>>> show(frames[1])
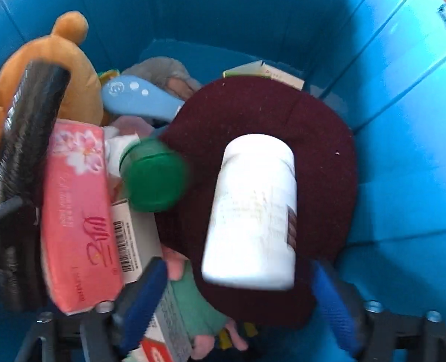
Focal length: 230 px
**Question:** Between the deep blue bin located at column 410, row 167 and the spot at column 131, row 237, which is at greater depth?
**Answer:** spot at column 131, row 237

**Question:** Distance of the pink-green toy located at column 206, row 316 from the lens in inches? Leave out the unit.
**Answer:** 6.5

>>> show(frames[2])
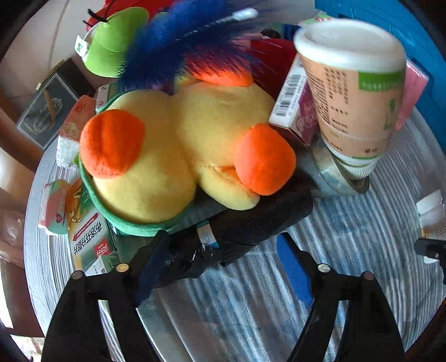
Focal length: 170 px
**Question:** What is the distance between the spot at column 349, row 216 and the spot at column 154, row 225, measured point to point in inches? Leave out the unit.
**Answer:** 6.4

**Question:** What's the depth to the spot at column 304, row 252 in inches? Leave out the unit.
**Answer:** 3.4

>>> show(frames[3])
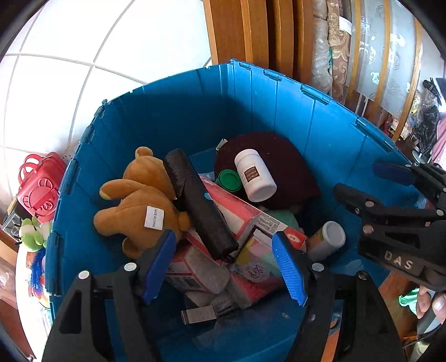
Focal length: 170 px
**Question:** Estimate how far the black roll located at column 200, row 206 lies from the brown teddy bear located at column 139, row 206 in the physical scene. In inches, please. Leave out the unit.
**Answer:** 2.8

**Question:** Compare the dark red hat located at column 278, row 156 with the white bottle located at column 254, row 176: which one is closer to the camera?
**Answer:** white bottle

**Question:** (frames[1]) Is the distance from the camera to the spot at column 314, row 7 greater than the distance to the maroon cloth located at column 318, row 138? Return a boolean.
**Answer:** true

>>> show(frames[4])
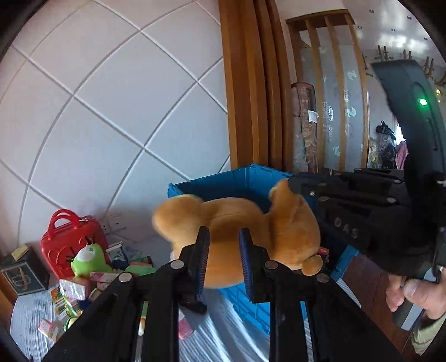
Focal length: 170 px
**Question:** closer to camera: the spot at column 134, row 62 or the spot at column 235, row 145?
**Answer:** spot at column 134, row 62

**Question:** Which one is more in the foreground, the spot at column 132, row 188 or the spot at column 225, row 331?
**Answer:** spot at column 225, row 331

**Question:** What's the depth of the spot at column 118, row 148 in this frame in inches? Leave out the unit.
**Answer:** 23.9

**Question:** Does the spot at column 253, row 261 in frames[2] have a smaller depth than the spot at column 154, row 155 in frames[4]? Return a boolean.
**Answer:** true

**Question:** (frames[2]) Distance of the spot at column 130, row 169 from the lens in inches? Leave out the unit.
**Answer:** 3.5

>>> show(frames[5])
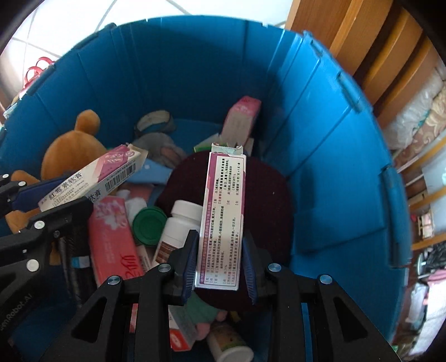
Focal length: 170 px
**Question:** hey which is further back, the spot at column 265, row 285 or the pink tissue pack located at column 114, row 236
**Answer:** pink tissue pack located at column 114, row 236

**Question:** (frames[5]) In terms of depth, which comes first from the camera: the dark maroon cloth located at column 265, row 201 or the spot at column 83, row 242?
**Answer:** spot at column 83, row 242

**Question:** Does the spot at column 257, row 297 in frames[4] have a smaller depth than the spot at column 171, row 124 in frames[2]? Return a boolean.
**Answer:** true

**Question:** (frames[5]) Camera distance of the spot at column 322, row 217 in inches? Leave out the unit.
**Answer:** 5.3

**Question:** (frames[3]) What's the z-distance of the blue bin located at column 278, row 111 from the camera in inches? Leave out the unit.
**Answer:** 12.4

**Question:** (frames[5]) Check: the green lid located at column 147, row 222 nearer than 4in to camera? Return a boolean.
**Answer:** false

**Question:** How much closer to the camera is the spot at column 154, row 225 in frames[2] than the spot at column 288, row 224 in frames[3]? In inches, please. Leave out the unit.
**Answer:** 6.1

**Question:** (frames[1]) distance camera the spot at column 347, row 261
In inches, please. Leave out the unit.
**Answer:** 5.5

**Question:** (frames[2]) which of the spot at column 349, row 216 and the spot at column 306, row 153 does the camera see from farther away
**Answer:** spot at column 349, row 216

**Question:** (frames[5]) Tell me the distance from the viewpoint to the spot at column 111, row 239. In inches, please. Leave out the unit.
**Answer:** 5.2

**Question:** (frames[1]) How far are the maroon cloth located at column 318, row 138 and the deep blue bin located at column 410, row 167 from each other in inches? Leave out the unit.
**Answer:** 2.8

